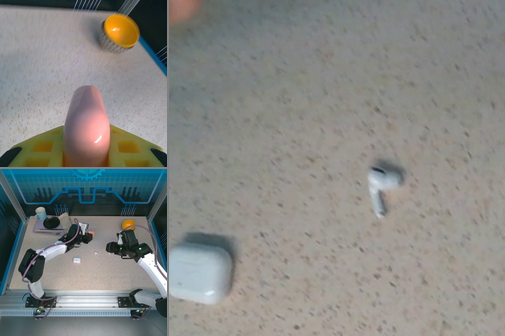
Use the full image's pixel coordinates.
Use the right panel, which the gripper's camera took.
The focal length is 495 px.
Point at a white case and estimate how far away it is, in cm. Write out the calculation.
Location: (199, 272)
Endpoints: (194, 300), (203, 245)
Size in pixels = √((203 - 194)² + (300 - 245)²) = 56 px
Physical size ≈ 4.2 cm
Depth = focal length × physical size / size in pixels = 495 × 4.2 / 56 = 37.1 cm
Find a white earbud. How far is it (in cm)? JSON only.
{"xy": [382, 188], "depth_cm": 32.2}
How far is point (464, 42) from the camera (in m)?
0.315
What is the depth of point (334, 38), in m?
0.360
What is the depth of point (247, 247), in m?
0.378
